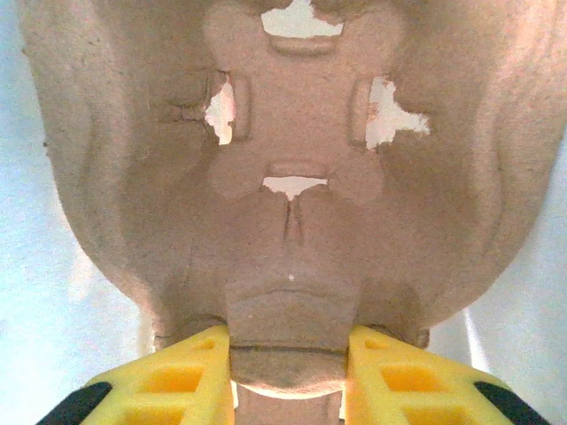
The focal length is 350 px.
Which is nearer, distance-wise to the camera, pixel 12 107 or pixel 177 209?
pixel 177 209

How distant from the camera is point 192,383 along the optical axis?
7.1 centimetres

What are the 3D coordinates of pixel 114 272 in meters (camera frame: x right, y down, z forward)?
(-0.039, 0.013, 0.078)

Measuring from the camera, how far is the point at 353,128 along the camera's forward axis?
0.108 metres

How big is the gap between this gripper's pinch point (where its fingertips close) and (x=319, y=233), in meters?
0.031

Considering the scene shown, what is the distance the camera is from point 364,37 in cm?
9.5

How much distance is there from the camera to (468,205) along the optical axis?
7.7 centimetres

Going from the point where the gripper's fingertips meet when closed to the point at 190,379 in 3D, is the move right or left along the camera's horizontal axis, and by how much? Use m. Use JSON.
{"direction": "left", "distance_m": 0.021}

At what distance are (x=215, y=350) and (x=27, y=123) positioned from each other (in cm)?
26.3

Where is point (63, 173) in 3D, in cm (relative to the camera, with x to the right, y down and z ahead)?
(-4.4, -0.8, 6.9)

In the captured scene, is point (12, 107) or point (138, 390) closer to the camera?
point (138, 390)

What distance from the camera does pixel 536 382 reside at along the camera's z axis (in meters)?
0.270

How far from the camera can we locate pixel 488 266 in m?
0.077

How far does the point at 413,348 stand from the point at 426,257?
0.88 inches

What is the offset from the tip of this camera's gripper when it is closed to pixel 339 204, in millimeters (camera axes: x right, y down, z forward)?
(16, -38, 14)

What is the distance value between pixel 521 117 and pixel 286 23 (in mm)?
66

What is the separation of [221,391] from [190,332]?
30 millimetres

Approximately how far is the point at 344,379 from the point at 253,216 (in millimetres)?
49

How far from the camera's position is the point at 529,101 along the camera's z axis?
2.62 inches

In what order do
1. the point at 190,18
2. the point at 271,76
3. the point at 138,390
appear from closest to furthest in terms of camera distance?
the point at 138,390
the point at 190,18
the point at 271,76

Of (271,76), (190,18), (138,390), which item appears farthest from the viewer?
(271,76)

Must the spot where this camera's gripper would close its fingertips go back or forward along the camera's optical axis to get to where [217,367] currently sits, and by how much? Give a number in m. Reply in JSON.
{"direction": "back", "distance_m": 0.025}

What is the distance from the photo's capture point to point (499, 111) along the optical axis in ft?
0.226

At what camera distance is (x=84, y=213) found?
0.073m

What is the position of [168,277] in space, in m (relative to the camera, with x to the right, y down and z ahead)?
(-0.028, 0.015, 0.085)

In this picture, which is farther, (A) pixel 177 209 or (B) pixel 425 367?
(A) pixel 177 209
